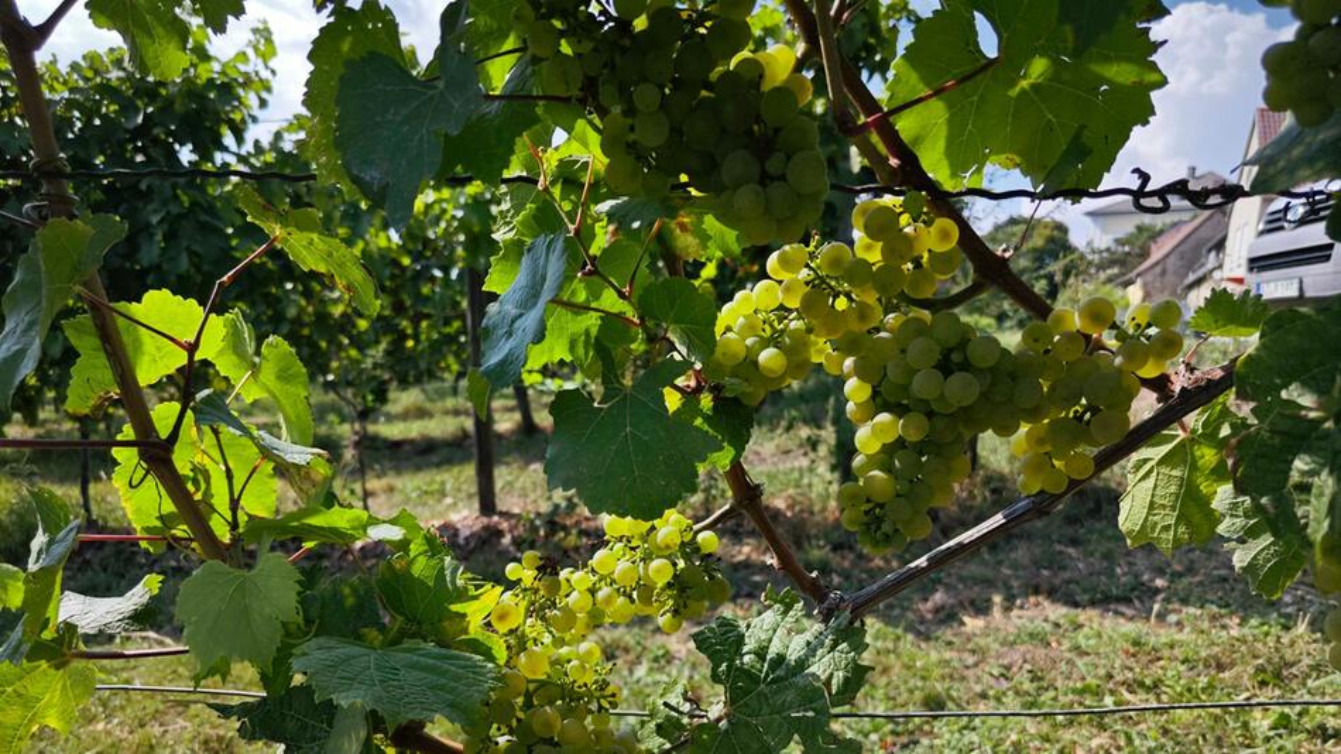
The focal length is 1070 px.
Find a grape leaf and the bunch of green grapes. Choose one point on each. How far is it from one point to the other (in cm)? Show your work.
Grape leaf: at (400, 679), depth: about 50.3 cm
Bunch of green grapes: at (829, 297), depth: about 53.5 cm
Gap across the image: about 27.5 cm
Depth gap = 53.5 - 50.3 = 3.2 cm
Total distance = sqrt(gap across the image^2 + depth gap^2) = sqrt(27.5^2 + 3.2^2) = 27.7 cm
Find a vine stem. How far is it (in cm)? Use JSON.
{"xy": [1043, 503], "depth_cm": 56.2}
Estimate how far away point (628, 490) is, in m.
0.506
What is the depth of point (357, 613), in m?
0.588
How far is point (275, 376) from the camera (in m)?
0.699
